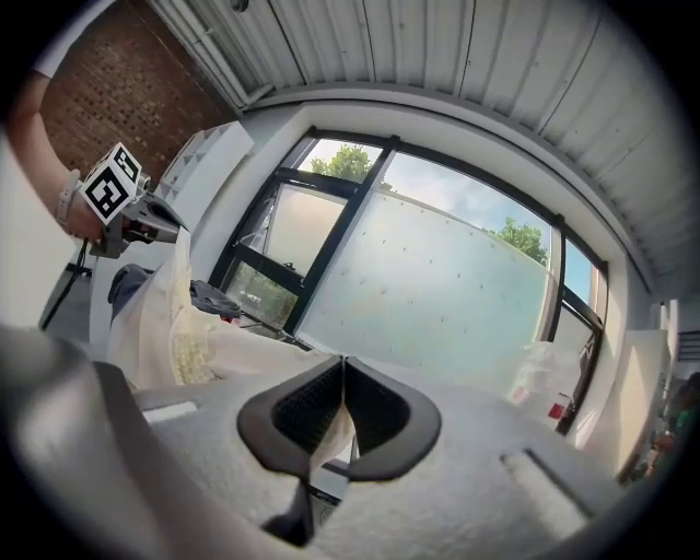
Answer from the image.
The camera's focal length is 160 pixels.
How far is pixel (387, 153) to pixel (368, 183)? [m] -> 0.366 m
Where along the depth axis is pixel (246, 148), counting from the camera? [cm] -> 101.1 cm
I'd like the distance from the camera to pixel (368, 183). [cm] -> 111.3 cm
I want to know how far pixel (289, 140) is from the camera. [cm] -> 129.3 cm
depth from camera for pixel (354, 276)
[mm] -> 1101 mm
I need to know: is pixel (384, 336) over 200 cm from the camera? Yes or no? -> no
